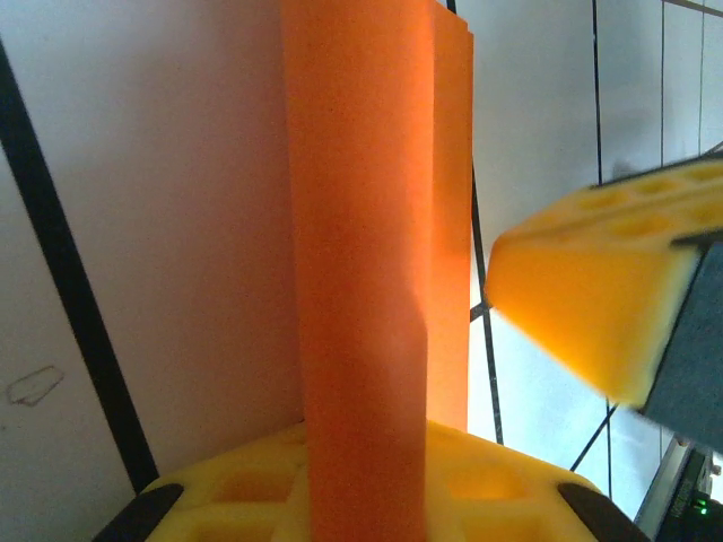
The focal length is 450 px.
the strip at column 20, row 146 left or right of hand: left
the strip at column 20, row 146 vertical misalignment, end effector frame: up: 62 mm
